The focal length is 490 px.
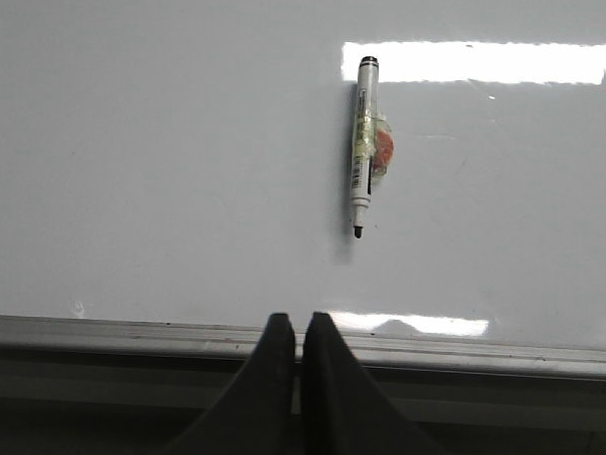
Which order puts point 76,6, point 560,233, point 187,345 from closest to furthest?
point 187,345, point 560,233, point 76,6

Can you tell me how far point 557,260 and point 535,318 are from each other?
44mm

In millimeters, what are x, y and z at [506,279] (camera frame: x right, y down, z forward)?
(140, 35, 345)

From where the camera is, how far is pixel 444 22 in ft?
1.29

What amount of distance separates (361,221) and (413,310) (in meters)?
0.07

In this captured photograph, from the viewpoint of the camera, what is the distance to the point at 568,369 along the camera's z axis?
0.33 metres

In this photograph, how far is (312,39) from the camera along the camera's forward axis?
38.5 centimetres

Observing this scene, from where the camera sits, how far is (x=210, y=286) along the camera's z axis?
1.105 ft

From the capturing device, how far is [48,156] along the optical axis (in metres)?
0.36

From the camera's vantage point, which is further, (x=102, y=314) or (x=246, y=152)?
(x=246, y=152)

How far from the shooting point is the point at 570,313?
341 mm

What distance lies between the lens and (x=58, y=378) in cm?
33.9

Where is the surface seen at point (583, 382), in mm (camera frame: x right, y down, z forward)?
(183, 101, 330)

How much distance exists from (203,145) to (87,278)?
4.77 inches

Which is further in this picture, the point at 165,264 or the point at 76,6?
the point at 76,6

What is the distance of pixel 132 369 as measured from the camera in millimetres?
334

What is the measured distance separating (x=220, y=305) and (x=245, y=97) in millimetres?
156

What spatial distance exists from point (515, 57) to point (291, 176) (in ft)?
0.66

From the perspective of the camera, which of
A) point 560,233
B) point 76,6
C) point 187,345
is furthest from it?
point 76,6

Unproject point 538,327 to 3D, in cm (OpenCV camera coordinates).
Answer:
(15.8, 6.7, 33.9)

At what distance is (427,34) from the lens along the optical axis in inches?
15.32

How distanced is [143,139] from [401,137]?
7.51 inches

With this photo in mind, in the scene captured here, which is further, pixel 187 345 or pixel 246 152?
pixel 246 152
